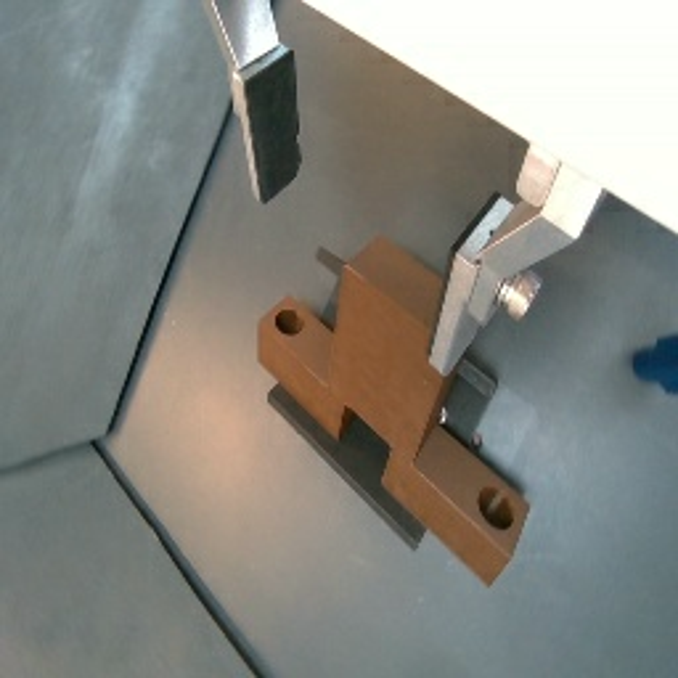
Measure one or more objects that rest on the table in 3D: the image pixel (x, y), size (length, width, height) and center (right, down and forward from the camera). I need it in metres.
1. brown plastic block: [382, 372]; [0.071, 0.062, 0.094]; [0.037, 0.006, 0.235] m

